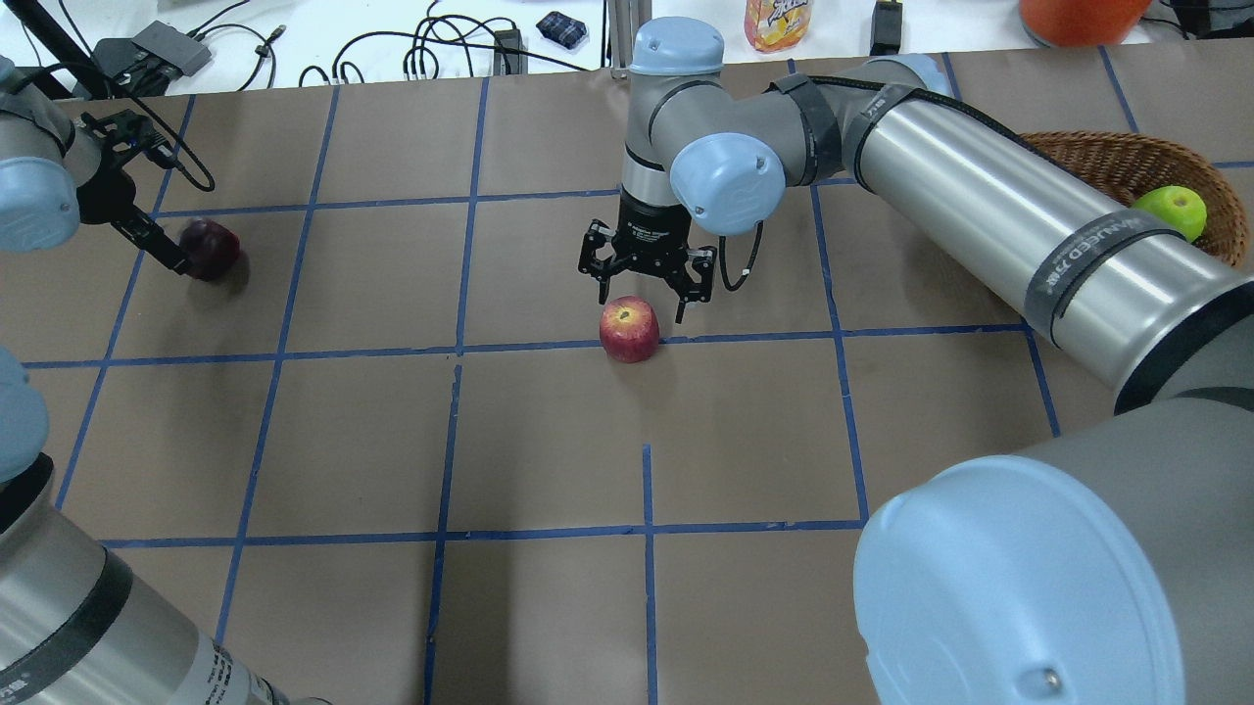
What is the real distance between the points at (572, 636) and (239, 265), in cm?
68.7
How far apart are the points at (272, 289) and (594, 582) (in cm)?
59.9
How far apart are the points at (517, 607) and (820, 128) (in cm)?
57.9
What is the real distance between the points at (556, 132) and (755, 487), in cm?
60.2
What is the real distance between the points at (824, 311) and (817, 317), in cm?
1.3
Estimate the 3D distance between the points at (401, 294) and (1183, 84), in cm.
117.1
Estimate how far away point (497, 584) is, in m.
0.770
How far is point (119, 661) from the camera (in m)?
0.374
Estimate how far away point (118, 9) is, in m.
1.323
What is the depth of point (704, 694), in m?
0.712
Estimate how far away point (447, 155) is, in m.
1.033
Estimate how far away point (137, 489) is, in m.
0.839
